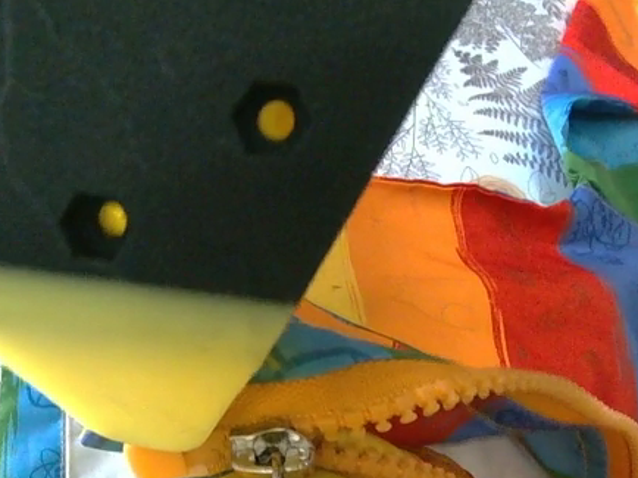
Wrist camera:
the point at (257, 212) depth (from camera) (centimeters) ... 5
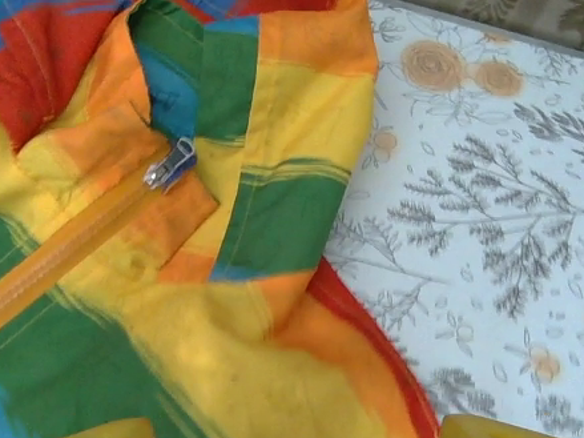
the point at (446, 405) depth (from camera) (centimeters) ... 23
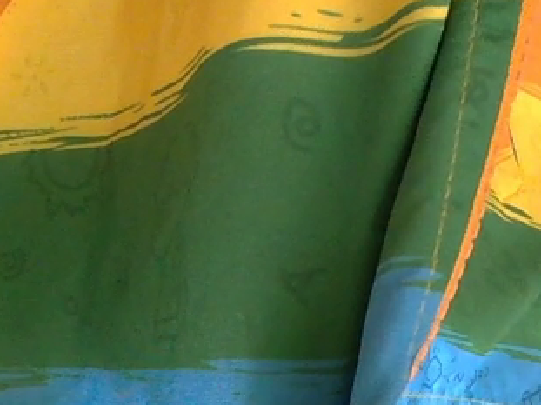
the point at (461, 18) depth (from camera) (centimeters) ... 10
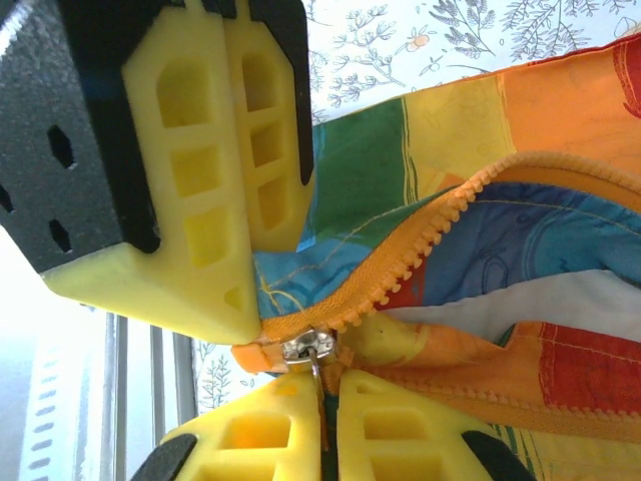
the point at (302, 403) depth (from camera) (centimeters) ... 7
